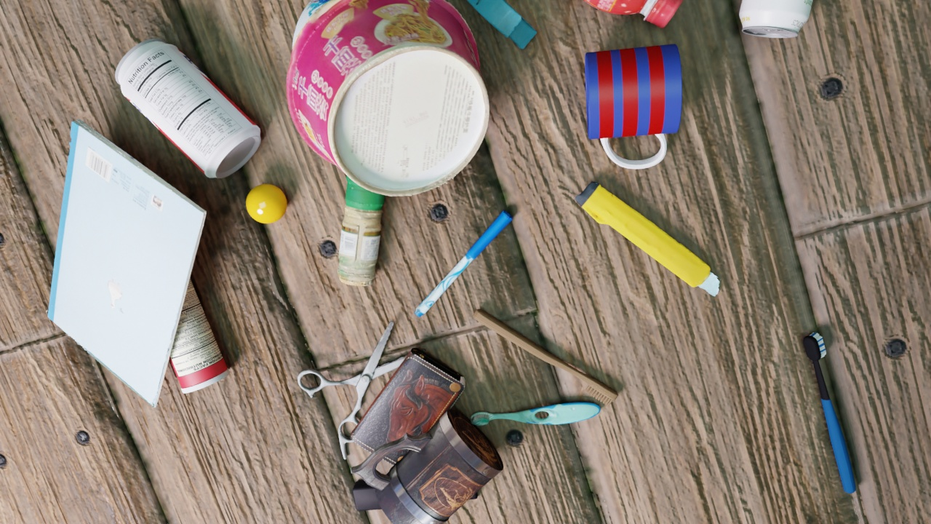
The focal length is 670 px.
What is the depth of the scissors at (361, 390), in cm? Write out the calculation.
Edge pixels: (296, 380), (393, 326)
Physical size across the line of sight ~ 11.9 cm
Size in the image = sqrt((393 - 296)**2 + (380 - 326)**2) = 111 px
Distance from the camera = focal length * physical size / size in the image = 670 * 11.9 / 111 = 71.8 cm
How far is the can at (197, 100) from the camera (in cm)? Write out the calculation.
Edge pixels: (128, 50), (245, 163)
Physical size across the line of sight ~ 16.0 cm
Size in the image = sqrt((245 - 128)**2 + (163 - 50)**2) = 163 px
Distance from the camera = focal length * physical size / size in the image = 670 * 16.0 / 163 = 65.8 cm
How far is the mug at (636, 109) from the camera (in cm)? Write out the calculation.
Edge pixels: (633, 48), (633, 169)
Physical size across the line of sight ~ 10.8 cm
Size in the image = 169 - 48 = 121 px
Distance from the camera = focal length * physical size / size in the image = 670 * 10.8 / 121 = 59.8 cm
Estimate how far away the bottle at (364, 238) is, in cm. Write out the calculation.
Edge pixels: (365, 189), (354, 285)
Physical size across the line of sight ~ 9.7 cm
Size in the image = sqrt((365 - 354)**2 + (285 - 189)**2) = 97 px
Distance from the camera = focal length * physical size / size in the image = 670 * 9.7 / 97 = 67.0 cm
